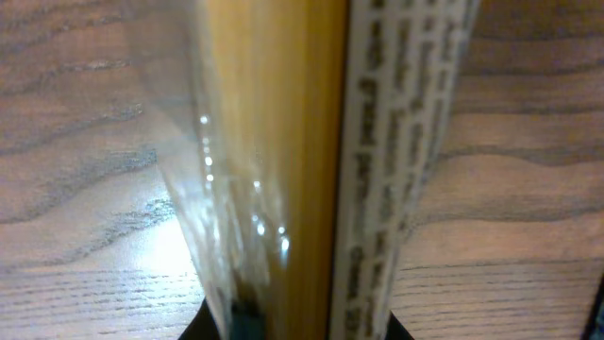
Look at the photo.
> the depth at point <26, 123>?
Approx. 101 millimetres.
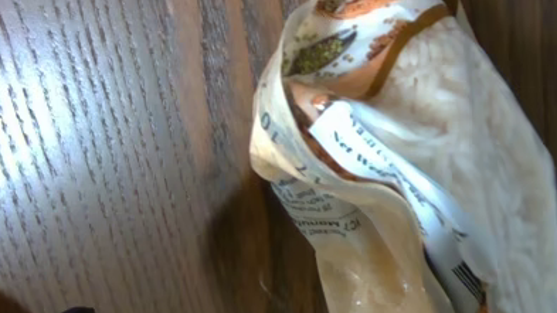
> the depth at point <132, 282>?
Approx. 137 millimetres.
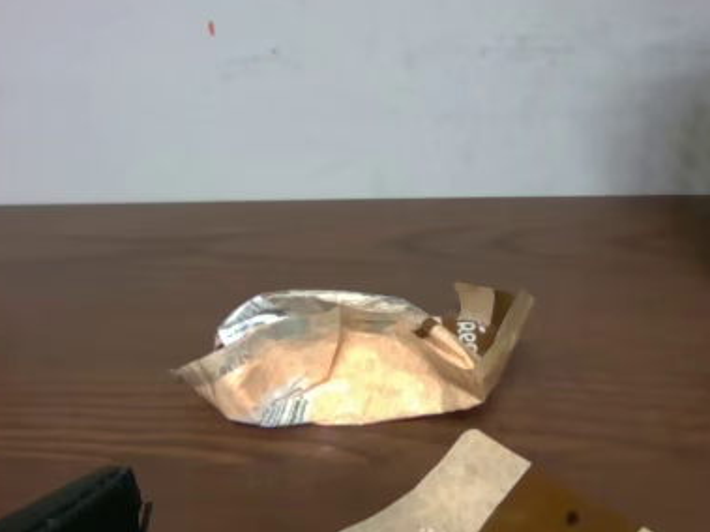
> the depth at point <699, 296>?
Approx. 423 millimetres.
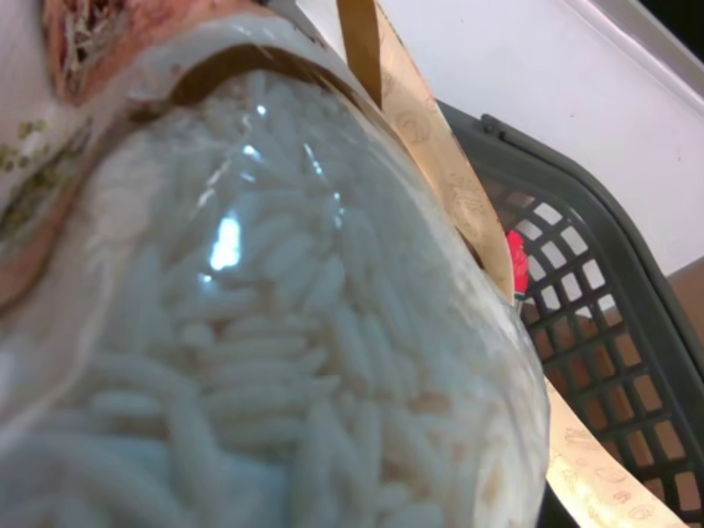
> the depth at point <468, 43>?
Approx. 358 millimetres.
